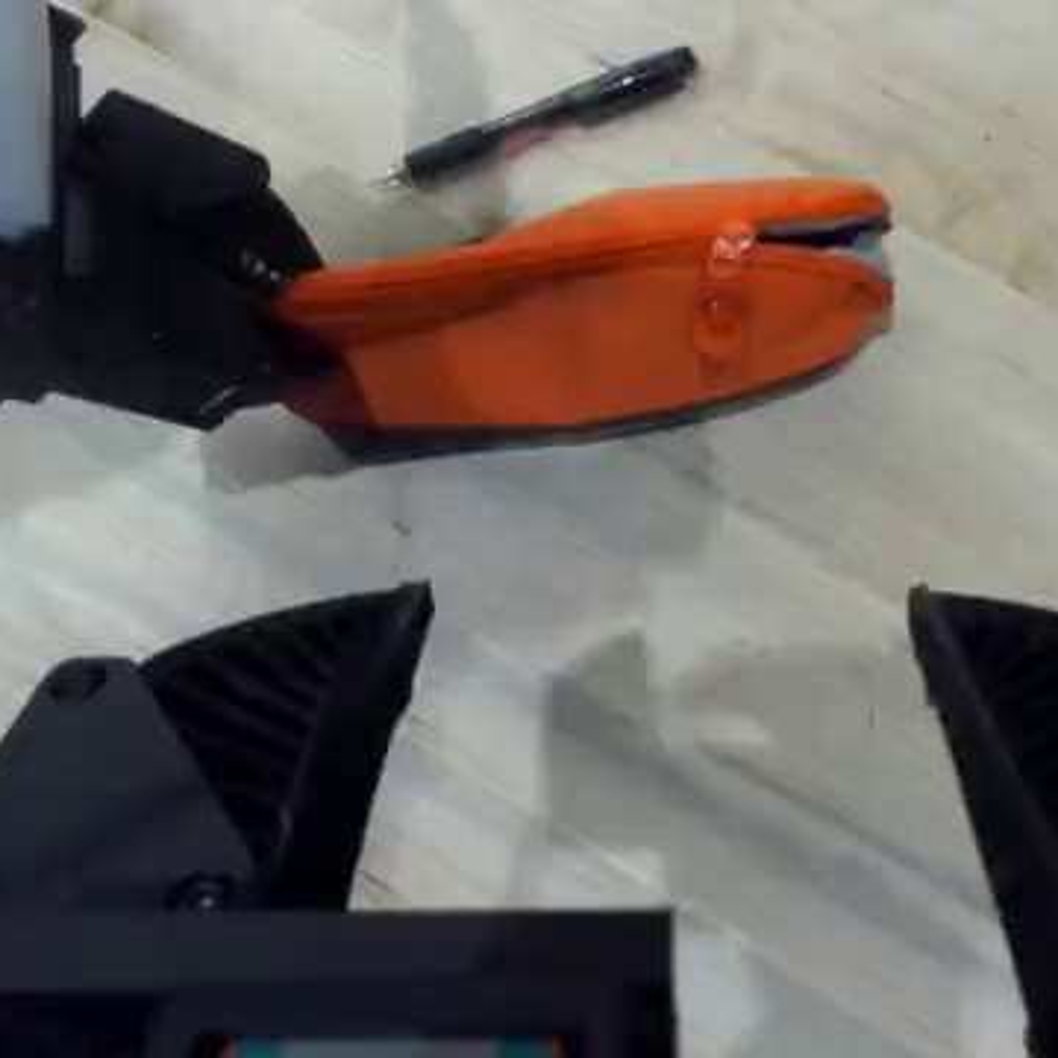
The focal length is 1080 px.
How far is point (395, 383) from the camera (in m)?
0.386
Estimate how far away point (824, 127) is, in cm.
44.9
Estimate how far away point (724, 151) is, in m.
0.449
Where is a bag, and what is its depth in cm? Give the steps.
Location: (586, 310)
Edges: (331, 350), (887, 271)
Size in pixels = sqrt((887 - 331)^2 + (350 - 271)^2) = 562 px
Physical size: about 19.4 cm
Depth = focal length * physical size / size in pixels = 1080 * 19.4 / 562 = 37.3 cm
